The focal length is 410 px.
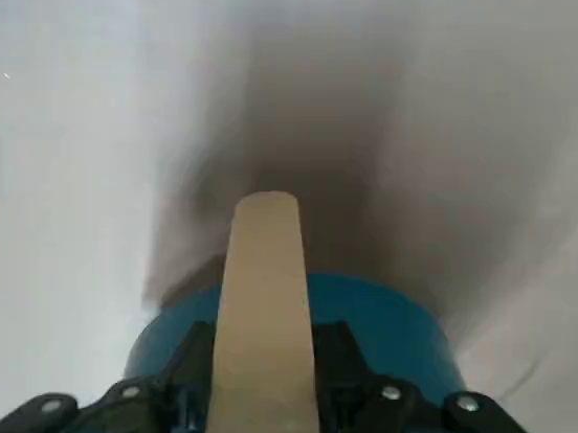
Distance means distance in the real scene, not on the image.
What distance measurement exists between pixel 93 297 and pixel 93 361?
67mm

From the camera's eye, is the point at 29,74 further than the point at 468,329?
No

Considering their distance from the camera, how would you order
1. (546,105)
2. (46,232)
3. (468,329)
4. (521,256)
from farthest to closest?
(468,329), (521,256), (46,232), (546,105)

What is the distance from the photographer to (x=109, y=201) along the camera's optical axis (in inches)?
9.26

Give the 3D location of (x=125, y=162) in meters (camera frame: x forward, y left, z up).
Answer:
(0.223, 0.090, 0.030)

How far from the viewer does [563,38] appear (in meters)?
0.20

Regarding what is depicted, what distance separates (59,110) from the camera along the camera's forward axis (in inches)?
8.10

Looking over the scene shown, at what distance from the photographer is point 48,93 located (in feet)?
0.66

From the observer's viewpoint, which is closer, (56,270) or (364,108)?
(364,108)

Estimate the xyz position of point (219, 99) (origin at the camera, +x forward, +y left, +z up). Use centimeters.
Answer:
(20.7, 3.6, 6.0)

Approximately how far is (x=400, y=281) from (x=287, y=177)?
0.377 ft

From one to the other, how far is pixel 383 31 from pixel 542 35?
8.1cm

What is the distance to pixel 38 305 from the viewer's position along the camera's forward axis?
0.28 meters

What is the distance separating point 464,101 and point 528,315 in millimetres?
190

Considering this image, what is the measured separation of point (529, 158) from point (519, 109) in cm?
3.3

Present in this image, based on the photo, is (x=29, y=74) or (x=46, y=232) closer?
(x=29, y=74)

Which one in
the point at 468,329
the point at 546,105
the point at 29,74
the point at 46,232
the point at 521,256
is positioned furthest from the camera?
the point at 468,329

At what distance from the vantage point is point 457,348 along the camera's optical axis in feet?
1.06

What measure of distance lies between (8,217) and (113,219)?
0.195ft

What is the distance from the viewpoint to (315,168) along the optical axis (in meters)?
0.23

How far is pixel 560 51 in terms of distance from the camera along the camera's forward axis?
202mm

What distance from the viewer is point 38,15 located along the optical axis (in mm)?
182

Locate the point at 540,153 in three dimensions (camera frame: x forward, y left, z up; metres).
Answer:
(0.232, -0.148, 0.037)
